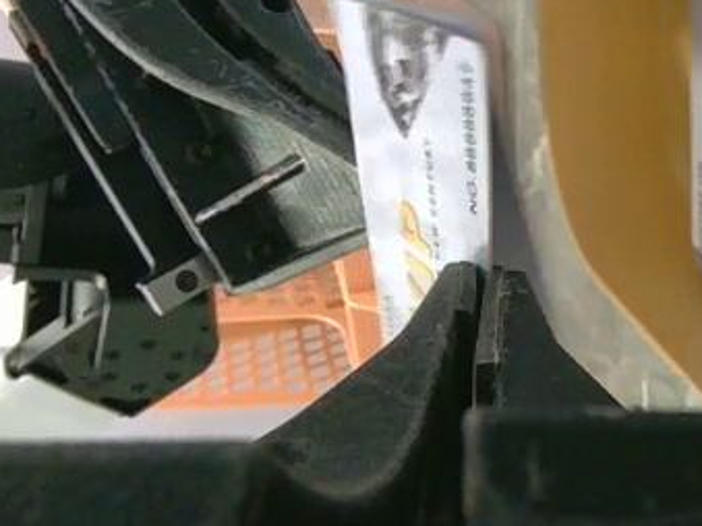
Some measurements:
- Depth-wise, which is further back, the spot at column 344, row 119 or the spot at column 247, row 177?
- The spot at column 247, row 177.
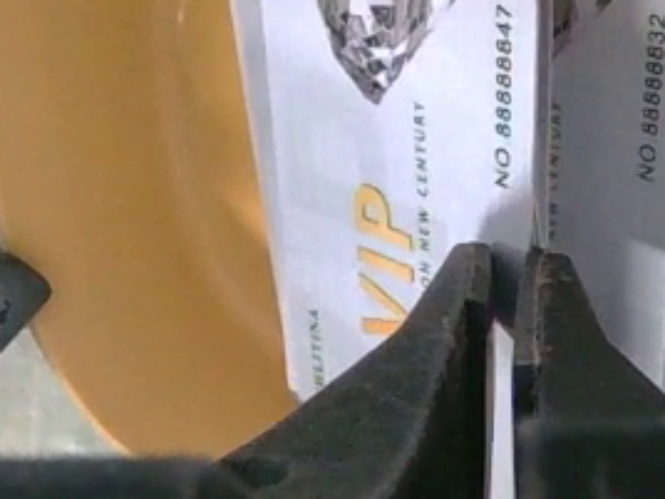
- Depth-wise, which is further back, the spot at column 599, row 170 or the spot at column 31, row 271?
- The spot at column 31, row 271.
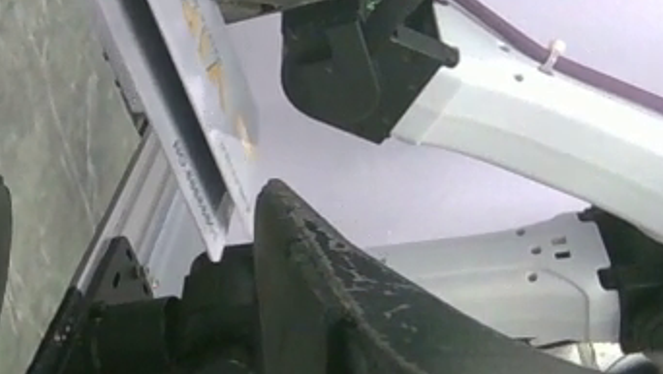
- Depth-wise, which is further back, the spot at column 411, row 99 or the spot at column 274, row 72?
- The spot at column 274, row 72.
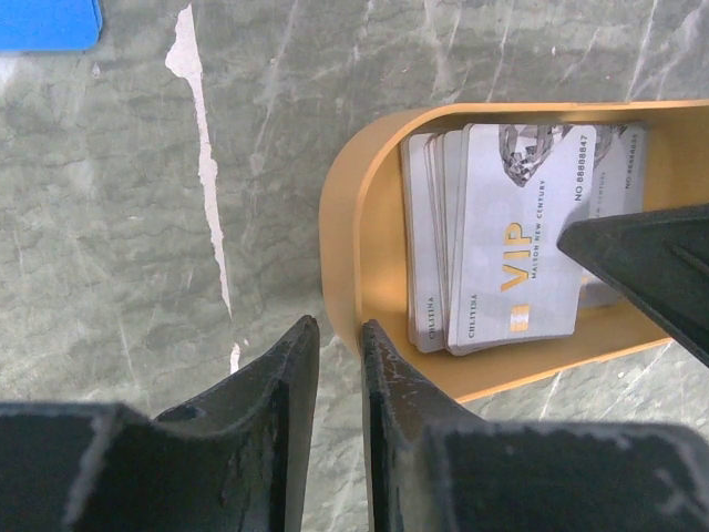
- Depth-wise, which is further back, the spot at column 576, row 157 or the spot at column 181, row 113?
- The spot at column 576, row 157.
